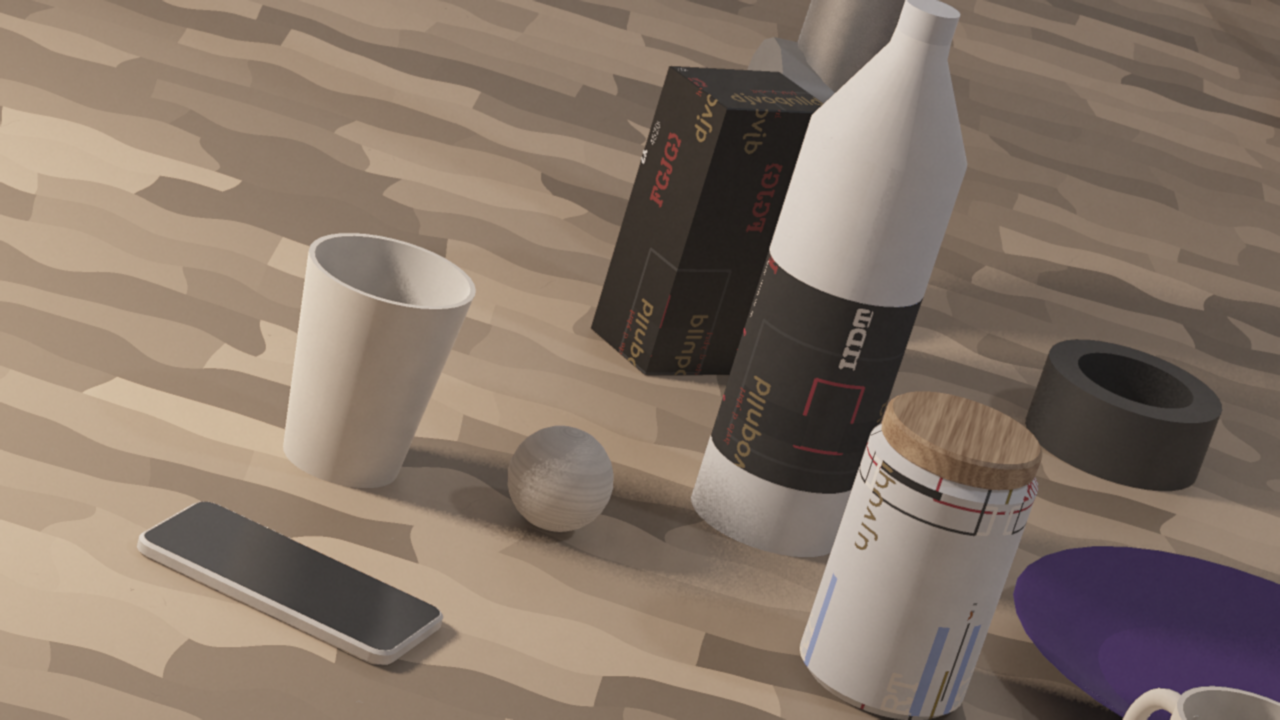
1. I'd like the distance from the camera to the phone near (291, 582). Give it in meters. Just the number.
1.79
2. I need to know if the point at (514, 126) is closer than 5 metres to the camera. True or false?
True
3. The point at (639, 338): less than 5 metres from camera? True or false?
True
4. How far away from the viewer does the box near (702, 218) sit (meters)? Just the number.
2.14
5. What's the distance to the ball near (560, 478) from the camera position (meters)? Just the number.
1.91
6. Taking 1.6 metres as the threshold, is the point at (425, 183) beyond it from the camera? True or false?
True
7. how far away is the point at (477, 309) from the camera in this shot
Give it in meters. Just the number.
2.20
